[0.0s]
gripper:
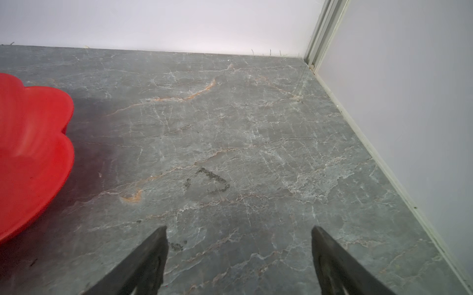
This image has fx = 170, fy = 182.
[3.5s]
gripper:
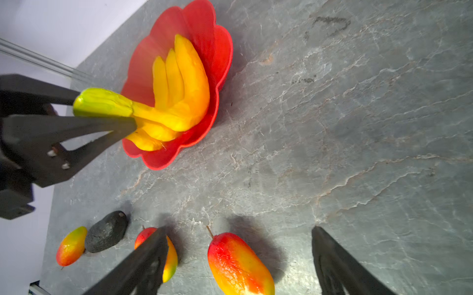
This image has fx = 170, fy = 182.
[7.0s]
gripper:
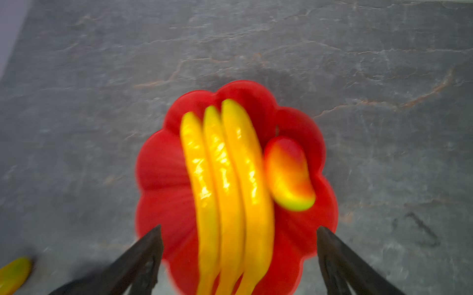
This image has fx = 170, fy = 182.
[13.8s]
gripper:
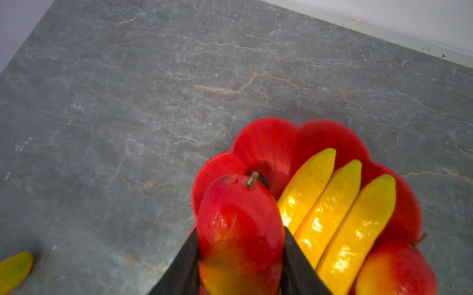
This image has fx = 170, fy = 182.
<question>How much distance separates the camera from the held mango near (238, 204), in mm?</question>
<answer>71</answer>
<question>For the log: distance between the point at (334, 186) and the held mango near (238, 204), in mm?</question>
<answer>150</answer>
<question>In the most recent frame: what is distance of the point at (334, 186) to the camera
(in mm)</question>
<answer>178</answer>
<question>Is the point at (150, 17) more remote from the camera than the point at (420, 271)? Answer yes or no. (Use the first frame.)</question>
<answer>yes</answer>
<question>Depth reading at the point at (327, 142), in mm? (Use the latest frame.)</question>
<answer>206</answer>
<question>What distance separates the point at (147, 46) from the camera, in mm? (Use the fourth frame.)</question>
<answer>319</answer>
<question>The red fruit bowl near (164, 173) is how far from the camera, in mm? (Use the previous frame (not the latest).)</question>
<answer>246</answer>
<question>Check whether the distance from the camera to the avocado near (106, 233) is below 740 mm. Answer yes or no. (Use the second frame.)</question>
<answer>yes</answer>
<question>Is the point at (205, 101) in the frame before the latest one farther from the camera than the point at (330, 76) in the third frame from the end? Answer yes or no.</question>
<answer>yes</answer>
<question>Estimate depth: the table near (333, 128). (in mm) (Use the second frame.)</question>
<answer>179</answer>
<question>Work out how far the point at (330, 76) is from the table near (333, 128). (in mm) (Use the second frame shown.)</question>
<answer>57</answer>
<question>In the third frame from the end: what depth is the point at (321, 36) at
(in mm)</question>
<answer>200</answer>
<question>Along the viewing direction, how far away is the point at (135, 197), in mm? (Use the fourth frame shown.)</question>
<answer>261</answer>
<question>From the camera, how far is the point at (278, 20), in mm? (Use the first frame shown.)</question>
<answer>377</answer>
